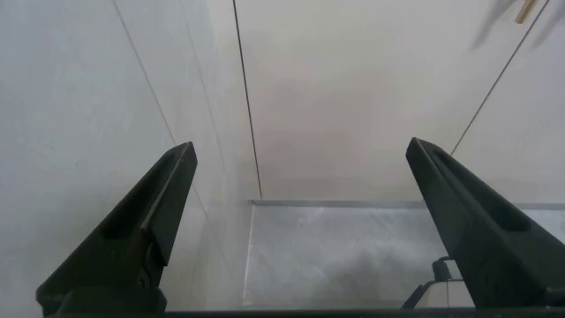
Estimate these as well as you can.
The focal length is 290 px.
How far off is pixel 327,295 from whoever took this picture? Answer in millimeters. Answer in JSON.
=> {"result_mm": 663}
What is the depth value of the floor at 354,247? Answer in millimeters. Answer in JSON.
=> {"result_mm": 732}
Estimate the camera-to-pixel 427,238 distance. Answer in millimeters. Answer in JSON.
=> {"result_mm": 749}
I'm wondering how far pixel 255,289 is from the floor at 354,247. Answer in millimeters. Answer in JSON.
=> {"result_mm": 265}
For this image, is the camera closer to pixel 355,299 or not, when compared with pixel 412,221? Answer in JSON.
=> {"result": true}
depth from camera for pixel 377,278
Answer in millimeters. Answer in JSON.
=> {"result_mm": 686}
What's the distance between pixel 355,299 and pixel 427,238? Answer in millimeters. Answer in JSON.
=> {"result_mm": 258}
